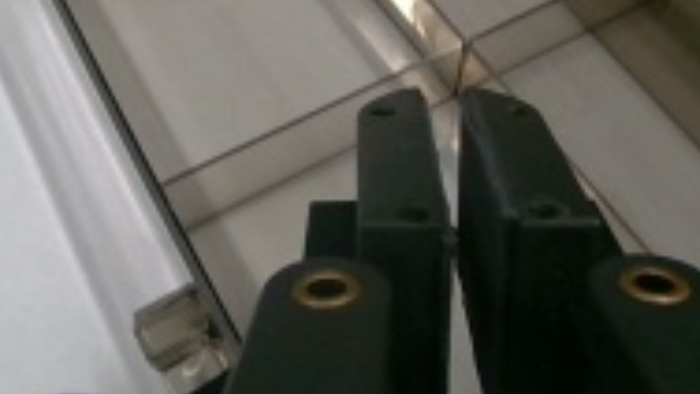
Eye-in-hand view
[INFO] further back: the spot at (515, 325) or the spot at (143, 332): the spot at (143, 332)
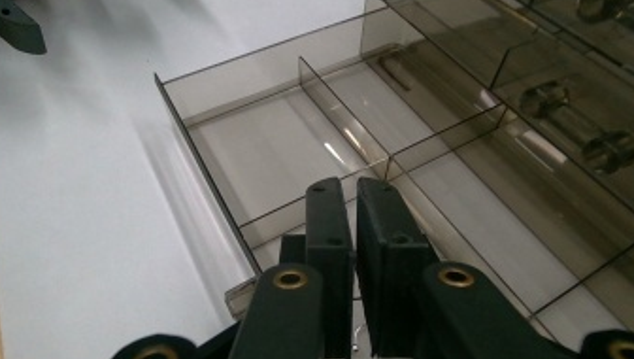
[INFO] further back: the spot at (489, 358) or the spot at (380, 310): the spot at (380, 310)
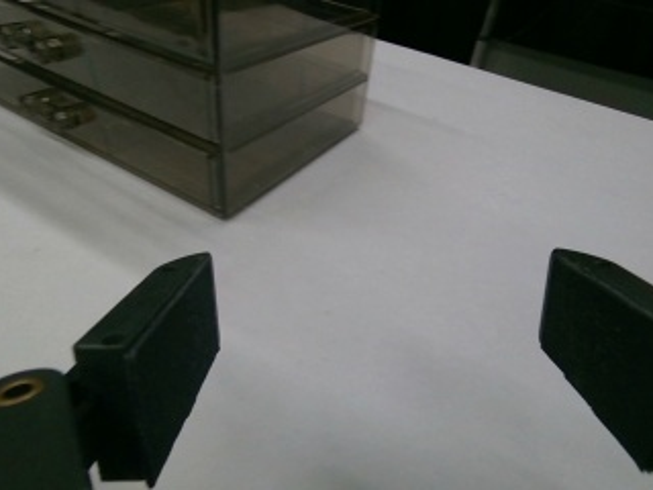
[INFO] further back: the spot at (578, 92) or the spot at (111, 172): the spot at (578, 92)
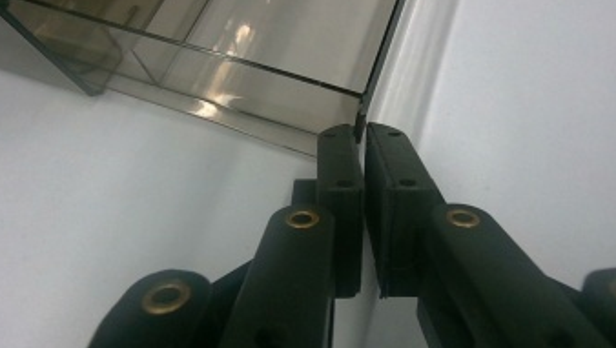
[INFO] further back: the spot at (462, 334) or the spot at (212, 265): the spot at (212, 265)
